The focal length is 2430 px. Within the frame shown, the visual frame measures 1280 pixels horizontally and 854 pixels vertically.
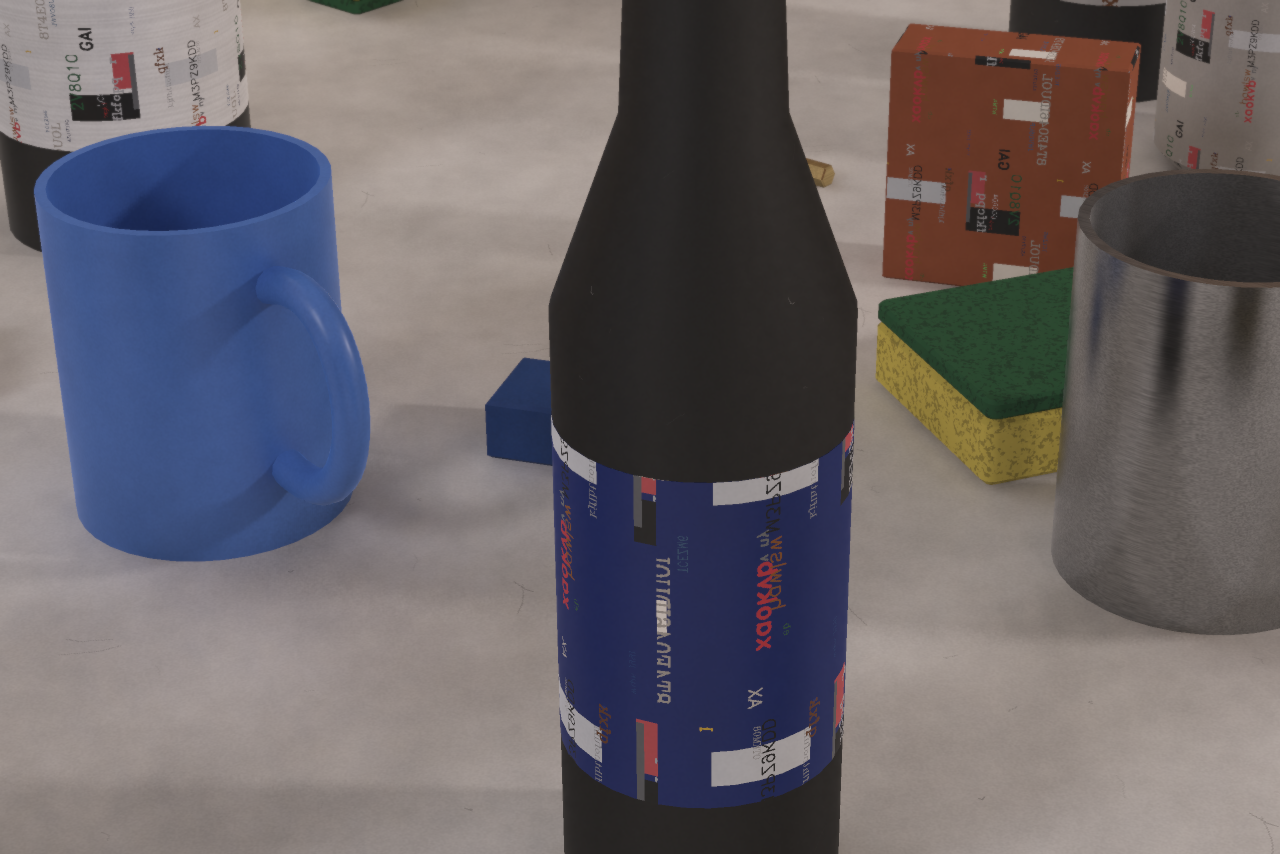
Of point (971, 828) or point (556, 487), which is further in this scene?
point (971, 828)

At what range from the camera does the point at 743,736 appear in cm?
48.3

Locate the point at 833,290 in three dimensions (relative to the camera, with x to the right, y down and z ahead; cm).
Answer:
(3.6, -2.6, 45.7)

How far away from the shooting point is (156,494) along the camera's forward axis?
2.124ft

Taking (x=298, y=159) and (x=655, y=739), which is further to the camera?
(x=298, y=159)

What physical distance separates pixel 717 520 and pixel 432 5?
0.665 metres

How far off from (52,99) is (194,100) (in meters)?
0.047

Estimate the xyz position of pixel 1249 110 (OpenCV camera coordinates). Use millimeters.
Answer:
(217, -113, 864)

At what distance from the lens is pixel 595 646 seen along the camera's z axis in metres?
0.483

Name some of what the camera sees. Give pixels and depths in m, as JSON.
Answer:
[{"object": "box", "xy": [999, 149], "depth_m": 0.784}]

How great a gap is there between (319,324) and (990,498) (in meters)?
0.199

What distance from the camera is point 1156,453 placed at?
60.1cm

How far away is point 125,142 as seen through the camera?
67.2 cm

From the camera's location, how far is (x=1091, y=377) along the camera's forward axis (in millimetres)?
610

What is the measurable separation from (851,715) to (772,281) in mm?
175

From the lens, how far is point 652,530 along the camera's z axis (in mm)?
462

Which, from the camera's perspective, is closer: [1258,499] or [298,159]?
[1258,499]

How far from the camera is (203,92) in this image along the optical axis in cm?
82.4
